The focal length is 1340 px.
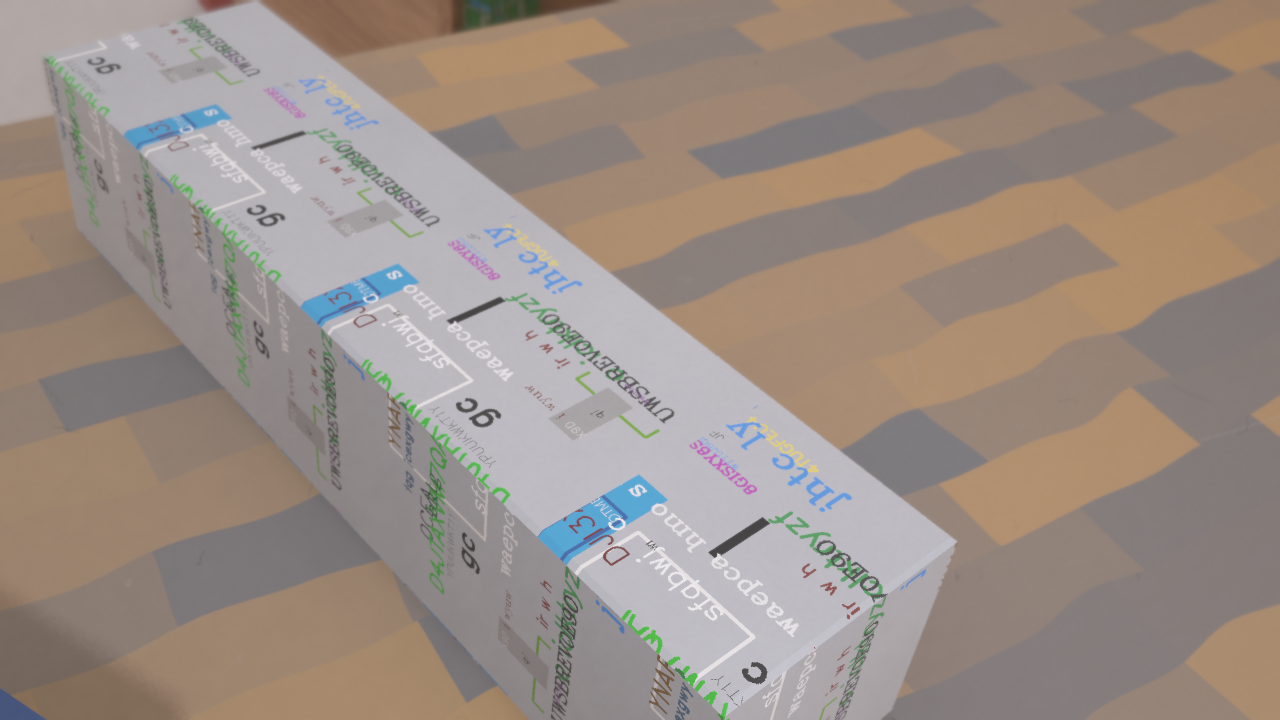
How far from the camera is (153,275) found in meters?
0.25

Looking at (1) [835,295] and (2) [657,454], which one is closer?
(2) [657,454]

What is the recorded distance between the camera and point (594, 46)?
1.161 ft

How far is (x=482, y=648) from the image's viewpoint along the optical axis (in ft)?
0.65

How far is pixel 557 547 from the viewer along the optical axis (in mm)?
170

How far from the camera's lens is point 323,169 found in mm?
227

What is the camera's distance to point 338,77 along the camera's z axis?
0.821 ft

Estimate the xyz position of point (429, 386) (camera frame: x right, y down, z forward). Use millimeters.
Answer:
(-30, 4, 189)

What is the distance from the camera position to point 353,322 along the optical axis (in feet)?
0.65

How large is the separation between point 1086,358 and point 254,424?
0.17 m

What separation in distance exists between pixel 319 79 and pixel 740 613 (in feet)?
0.46

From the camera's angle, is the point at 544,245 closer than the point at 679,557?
No

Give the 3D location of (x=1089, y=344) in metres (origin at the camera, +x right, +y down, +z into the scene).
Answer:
(0.094, -0.003, 0.279)

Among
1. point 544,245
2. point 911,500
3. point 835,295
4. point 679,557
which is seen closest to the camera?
point 679,557

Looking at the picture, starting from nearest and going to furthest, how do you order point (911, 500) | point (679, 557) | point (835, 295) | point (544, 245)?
1. point (679, 557)
2. point (544, 245)
3. point (911, 500)
4. point (835, 295)

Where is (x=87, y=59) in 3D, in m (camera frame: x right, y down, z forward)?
(-0.101, -0.055, 0.246)

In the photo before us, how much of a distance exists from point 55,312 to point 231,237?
6.3 cm

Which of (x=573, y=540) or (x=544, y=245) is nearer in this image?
(x=573, y=540)

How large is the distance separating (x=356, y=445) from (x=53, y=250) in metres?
0.10

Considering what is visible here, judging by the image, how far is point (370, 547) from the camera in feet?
0.71

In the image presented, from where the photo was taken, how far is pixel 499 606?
188mm

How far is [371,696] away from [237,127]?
10.2 cm

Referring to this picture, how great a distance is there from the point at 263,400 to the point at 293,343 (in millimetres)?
24
